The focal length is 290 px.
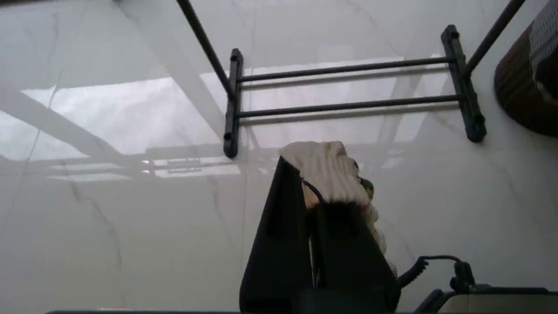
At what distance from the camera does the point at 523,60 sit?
71.3cm

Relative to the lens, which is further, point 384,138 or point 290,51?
point 290,51

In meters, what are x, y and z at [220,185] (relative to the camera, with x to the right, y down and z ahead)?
(-0.166, 0.078, 0.855)

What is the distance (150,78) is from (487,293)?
1130mm

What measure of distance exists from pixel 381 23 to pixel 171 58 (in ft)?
2.59

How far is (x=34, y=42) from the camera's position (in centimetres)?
123.0

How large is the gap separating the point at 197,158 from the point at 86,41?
794mm

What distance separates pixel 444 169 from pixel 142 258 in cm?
87.8

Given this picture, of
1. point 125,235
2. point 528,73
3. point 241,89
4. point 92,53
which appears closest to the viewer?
point 528,73

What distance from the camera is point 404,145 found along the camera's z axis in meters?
0.82

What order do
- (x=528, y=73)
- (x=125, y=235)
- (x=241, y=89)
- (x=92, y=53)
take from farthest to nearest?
(x=92, y=53)
(x=241, y=89)
(x=125, y=235)
(x=528, y=73)

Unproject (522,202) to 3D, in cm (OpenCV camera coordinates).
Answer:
(63.2, 11.0, 71.6)

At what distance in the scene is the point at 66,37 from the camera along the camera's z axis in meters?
1.21

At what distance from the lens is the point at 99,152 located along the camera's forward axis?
0.96 metres

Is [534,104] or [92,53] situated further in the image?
[92,53]

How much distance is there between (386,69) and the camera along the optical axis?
3.046 ft

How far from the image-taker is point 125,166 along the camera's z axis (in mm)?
922

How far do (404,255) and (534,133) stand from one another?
1.670 feet

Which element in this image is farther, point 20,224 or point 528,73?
point 20,224

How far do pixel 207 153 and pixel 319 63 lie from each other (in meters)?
0.49

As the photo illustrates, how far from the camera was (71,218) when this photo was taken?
87.4 cm

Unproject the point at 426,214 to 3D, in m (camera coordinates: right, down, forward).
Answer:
(0.397, 0.143, 0.740)

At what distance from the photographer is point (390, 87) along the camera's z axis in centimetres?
90.1
